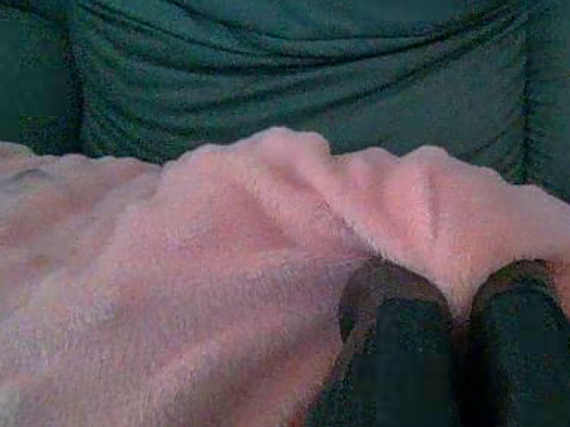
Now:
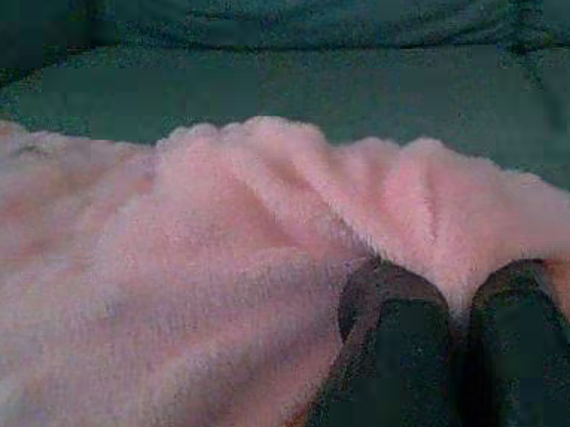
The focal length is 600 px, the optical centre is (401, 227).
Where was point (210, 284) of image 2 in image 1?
moved
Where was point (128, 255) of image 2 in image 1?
moved
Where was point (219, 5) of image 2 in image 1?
hidden
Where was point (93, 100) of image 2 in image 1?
hidden
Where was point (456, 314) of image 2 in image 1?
moved
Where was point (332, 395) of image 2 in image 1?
on the gripper
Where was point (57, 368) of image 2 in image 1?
moved
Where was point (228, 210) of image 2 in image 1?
moved
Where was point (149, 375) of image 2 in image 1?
moved
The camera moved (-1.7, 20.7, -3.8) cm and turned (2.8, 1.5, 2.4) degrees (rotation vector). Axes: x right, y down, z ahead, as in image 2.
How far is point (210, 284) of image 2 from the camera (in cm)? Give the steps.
Same point in image 1: it moved, so can't triangulate
Estimated depth: about 10.2 cm
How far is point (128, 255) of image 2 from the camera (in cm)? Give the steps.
Same point in image 1: it moved, so can't triangulate
Estimated depth: about 10.9 cm
